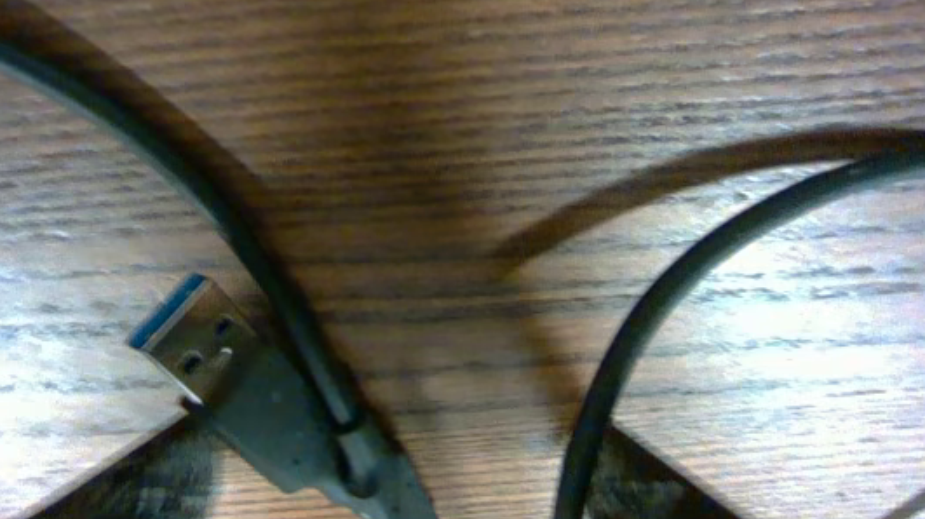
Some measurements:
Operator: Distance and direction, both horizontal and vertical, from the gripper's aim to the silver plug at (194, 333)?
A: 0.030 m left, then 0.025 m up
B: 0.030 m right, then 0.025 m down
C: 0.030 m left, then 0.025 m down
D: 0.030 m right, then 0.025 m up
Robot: A
